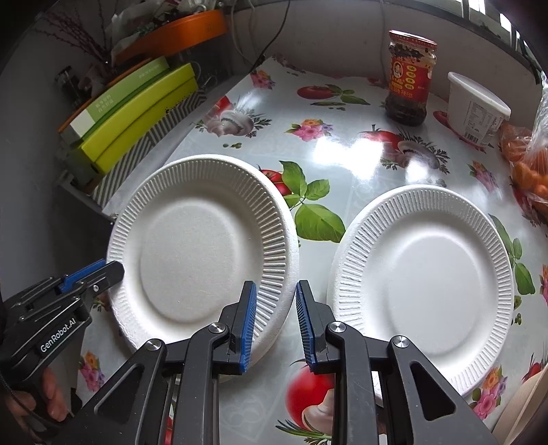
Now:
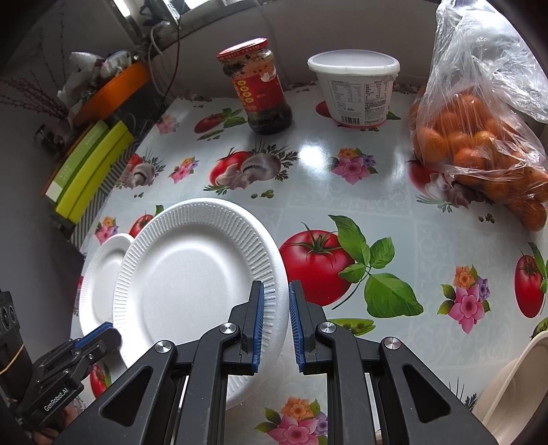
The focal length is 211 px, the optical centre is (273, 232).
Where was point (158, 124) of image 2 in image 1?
[251, 75]
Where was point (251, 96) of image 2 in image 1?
[414, 84]
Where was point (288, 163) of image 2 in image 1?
[443, 159]
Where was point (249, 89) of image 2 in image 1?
[415, 77]
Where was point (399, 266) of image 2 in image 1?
[524, 259]
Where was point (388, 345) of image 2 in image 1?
on the gripper
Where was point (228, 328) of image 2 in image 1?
on the gripper
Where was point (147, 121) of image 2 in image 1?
[211, 76]
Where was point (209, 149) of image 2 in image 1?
[338, 117]
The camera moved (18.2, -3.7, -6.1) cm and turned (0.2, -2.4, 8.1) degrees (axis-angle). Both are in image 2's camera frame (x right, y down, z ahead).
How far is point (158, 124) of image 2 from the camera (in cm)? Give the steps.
In image 1: (251, 75)
Lens distortion: too large to triangulate
Estimated depth ~ 35.7 cm
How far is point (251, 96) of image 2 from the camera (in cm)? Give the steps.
In image 1: (414, 84)
Lens distortion: too large to triangulate
Estimated depth ~ 22.5 cm
